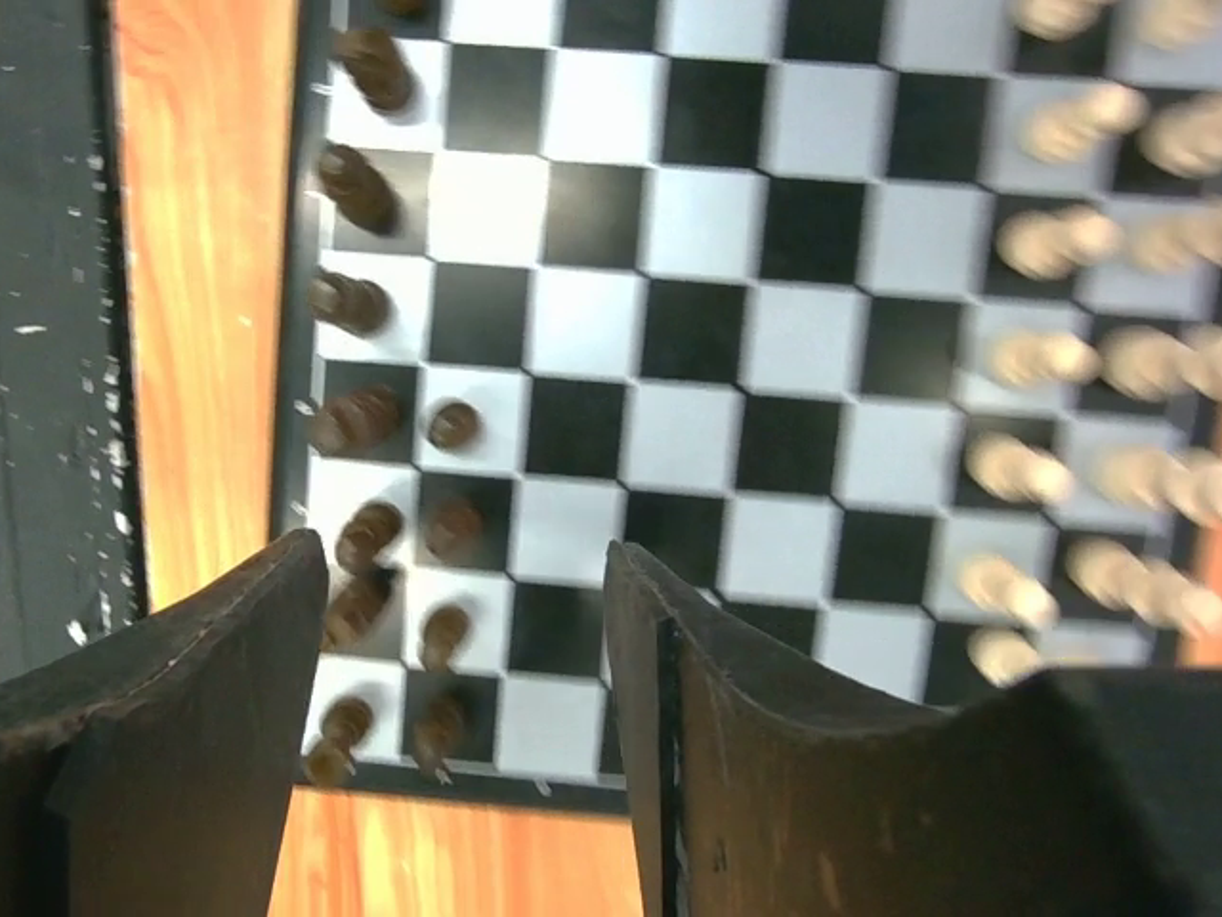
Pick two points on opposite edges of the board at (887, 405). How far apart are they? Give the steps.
Physical size ~ 27.7 cm
Edges: (283, 405), (1213, 405)
Size in the image = 1213 - 283 = 930 px
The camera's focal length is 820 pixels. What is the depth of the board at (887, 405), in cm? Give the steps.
Distance from the camera = focal length * physical size / size in the image = 820 * 27.7 / 930 = 24.4 cm
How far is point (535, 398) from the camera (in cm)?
24.9
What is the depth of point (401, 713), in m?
0.262
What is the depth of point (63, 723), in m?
0.067
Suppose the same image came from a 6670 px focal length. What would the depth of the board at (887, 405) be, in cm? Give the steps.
Distance from the camera = focal length * physical size / size in the image = 6670 * 27.7 / 930 = 198.7 cm
